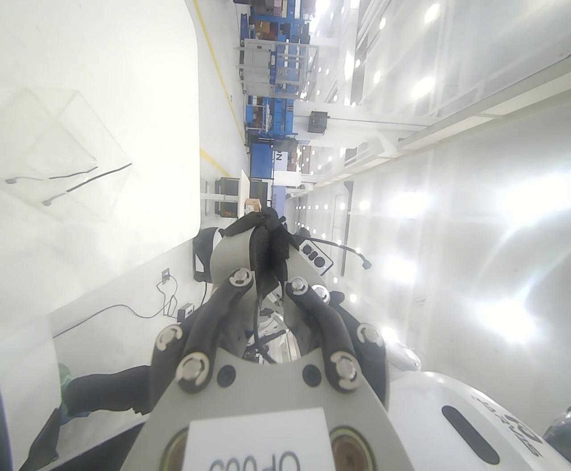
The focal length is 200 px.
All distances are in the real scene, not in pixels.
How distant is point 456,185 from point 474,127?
1.02 meters

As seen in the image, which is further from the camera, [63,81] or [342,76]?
[342,76]

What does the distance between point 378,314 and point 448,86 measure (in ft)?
16.50

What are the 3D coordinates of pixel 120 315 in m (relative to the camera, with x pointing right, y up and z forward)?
(-0.958, -0.508, 1.238)

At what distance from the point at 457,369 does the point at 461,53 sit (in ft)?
18.17

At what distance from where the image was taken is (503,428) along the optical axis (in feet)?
0.89

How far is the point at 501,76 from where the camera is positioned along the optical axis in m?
3.03

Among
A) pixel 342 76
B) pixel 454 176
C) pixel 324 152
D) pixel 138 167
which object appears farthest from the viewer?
pixel 324 152

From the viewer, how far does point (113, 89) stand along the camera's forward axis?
0.907 ft

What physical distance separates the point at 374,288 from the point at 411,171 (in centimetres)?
296.8

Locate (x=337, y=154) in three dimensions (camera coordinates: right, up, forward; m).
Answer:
(2.025, 2.579, 6.456)

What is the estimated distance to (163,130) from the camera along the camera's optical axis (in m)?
0.41

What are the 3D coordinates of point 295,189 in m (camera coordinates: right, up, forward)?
(0.693, 1.468, 6.589)

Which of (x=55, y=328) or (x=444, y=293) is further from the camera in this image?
(x=444, y=293)

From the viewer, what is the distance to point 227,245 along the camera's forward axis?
0.12 m

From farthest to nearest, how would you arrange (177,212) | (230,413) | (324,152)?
(324,152), (177,212), (230,413)

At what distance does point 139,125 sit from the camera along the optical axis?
33.6cm

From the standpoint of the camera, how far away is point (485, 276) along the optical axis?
10.653ft

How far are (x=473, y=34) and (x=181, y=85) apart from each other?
5417 mm

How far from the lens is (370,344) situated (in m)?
0.07

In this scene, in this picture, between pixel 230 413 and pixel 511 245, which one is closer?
pixel 230 413

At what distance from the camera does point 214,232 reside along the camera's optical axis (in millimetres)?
2432

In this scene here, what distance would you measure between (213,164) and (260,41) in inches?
131.84
